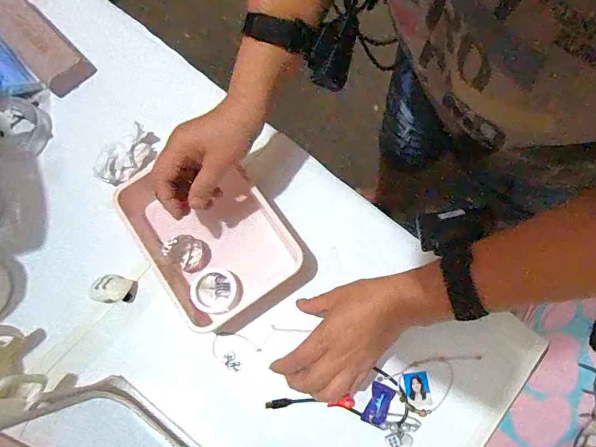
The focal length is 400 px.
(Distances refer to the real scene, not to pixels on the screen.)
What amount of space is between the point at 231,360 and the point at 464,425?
268 millimetres

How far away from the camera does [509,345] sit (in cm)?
43.9

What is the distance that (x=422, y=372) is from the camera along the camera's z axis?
1.433 ft

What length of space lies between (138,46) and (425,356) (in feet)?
1.909

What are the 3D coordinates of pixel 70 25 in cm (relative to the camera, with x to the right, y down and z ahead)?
(-31.7, -27.9, 61.6)

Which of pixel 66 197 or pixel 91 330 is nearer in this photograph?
pixel 91 330

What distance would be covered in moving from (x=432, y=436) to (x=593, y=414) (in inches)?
18.33

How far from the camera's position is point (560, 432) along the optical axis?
66.6 centimetres

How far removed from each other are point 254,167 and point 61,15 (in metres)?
0.372

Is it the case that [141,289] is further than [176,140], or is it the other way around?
[141,289]

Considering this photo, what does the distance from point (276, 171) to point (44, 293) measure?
31.7cm

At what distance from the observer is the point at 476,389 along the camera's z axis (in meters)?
0.428

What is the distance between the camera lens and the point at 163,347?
48.8 centimetres

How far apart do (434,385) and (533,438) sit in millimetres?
416

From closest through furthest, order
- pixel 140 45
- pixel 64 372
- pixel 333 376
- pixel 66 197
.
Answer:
pixel 333 376 → pixel 64 372 → pixel 66 197 → pixel 140 45

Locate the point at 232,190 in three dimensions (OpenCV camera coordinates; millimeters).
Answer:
(-78, -41, 517)

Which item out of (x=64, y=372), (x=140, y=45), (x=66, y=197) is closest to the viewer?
(x=64, y=372)

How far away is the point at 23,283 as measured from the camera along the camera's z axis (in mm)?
518

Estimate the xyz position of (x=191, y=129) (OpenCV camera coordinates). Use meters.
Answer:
(-0.102, -0.092, 0.415)

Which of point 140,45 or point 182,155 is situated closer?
point 182,155

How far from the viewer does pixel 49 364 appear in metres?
0.484

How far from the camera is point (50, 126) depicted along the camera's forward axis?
1.903 ft

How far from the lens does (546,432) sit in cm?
67.1
